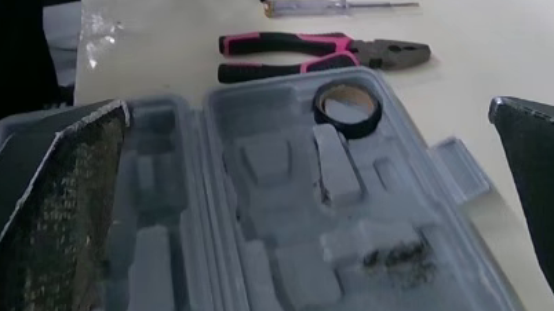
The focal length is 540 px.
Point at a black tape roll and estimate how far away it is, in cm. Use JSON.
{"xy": [350, 94], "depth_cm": 35.0}
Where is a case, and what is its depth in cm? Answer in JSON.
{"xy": [332, 284], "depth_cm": 25.1}
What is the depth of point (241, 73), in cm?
36.6
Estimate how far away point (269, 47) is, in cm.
39.7
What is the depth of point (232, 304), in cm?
23.6
